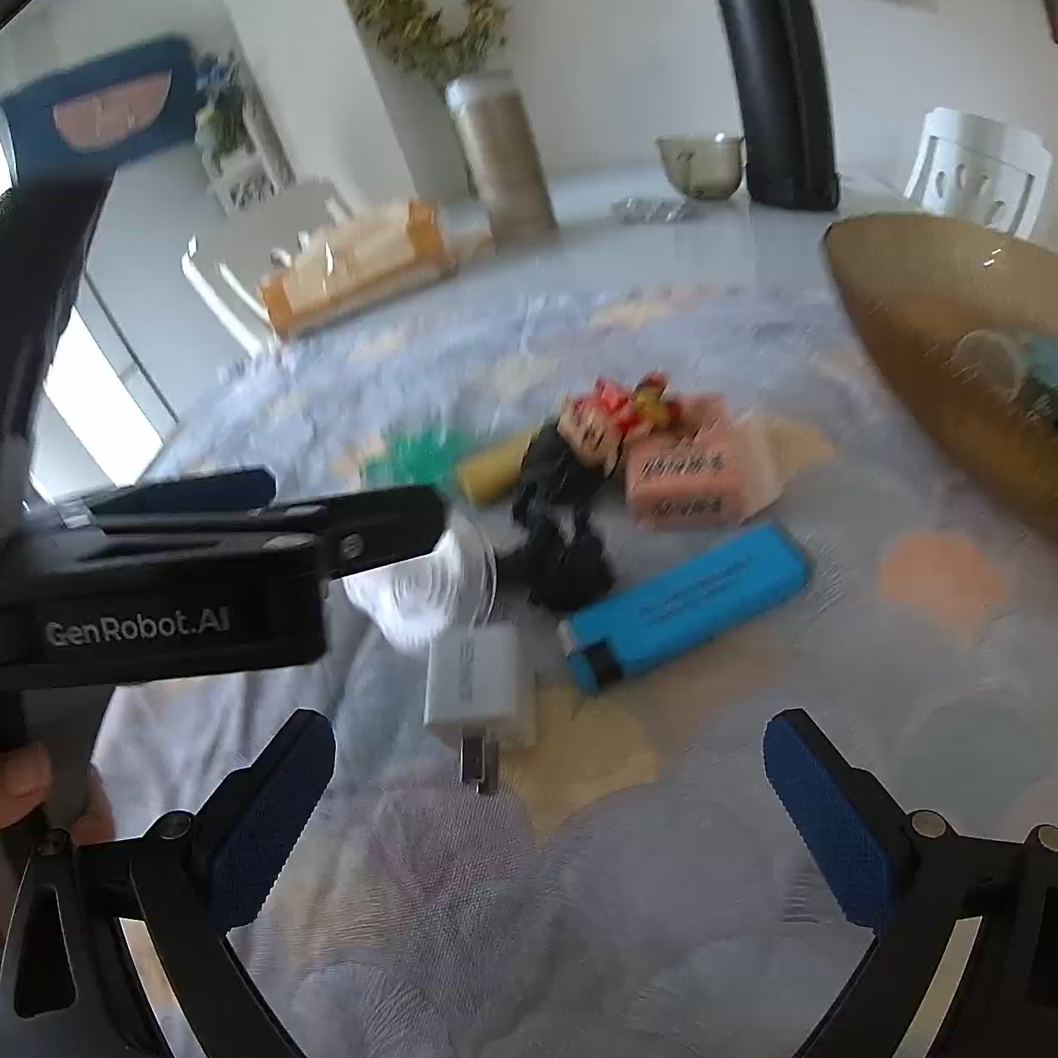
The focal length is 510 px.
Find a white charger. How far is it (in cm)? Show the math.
Position in the image: (477, 695)
Opposite edges: (424, 711), (534, 706)
Size in the image = sqrt((534 - 424)^2 + (711 - 706)^2) = 110 px
True size ≈ 3.0 cm
Depth = focal length * true size / size in the image = 510 * 3.0 / 110 = 13.9 cm
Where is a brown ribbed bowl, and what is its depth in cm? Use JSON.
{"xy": [916, 282], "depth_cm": 20.5}
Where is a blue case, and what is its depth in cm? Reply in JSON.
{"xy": [634, 631], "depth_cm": 14.8}
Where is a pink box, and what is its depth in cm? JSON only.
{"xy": [680, 482], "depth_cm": 17.0}
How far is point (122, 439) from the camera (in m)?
0.86
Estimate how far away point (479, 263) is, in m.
0.45
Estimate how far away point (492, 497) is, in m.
0.21
